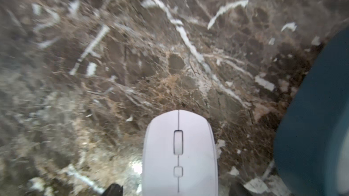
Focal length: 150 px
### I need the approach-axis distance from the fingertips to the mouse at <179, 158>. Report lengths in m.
0.018 m forward.

